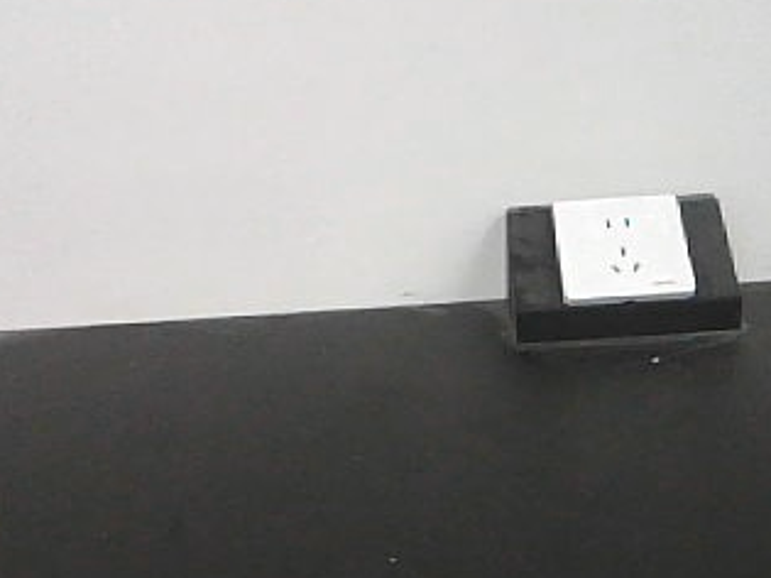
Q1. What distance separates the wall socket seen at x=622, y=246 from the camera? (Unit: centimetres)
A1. ~80.1 centimetres

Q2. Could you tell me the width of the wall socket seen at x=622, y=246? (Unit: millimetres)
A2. ~84 millimetres

